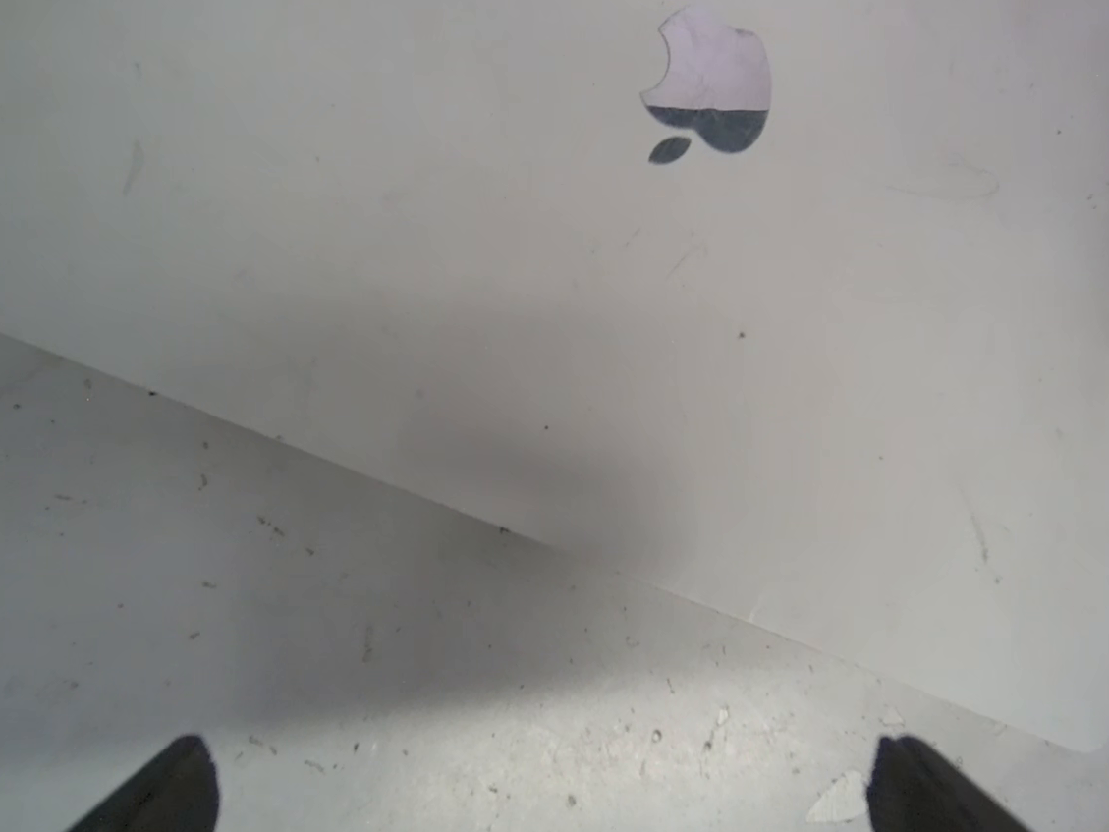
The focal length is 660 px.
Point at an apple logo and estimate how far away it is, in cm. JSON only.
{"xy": [711, 96], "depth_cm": 15.2}
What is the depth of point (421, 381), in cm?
13.8
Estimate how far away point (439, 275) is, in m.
0.139
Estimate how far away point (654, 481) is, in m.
0.146
